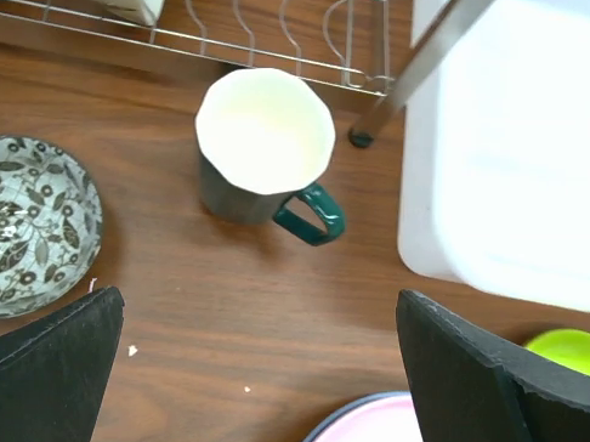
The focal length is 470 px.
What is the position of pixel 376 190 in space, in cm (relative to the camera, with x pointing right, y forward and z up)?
(7.2, 41.8, 2.7)

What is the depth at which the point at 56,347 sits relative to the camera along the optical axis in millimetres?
102

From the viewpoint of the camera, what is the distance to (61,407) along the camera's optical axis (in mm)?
105

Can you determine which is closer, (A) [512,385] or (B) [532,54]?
(A) [512,385]

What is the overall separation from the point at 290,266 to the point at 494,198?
208 mm

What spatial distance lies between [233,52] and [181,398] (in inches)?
11.31

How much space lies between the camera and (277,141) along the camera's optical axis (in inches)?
11.19

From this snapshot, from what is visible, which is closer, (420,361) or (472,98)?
(420,361)

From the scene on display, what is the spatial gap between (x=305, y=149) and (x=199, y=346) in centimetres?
16.6

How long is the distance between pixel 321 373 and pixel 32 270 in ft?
0.723

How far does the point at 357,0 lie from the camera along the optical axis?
466 mm

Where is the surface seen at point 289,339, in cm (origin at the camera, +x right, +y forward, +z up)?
(-0.4, 36.4, -9.1)

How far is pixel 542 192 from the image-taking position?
1.505 feet

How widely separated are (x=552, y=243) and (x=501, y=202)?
0.062m

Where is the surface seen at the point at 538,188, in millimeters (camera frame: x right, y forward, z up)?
(235, 459, 31)

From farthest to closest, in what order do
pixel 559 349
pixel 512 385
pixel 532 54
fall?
pixel 532 54, pixel 559 349, pixel 512 385

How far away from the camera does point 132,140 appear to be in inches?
14.75

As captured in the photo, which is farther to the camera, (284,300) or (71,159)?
(284,300)

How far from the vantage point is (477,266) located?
0.903ft

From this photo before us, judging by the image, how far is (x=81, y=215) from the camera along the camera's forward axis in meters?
0.320

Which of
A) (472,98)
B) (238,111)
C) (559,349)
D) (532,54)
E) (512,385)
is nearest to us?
(512,385)

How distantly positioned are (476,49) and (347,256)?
10.49 inches

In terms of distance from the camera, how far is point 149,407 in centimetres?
32.6
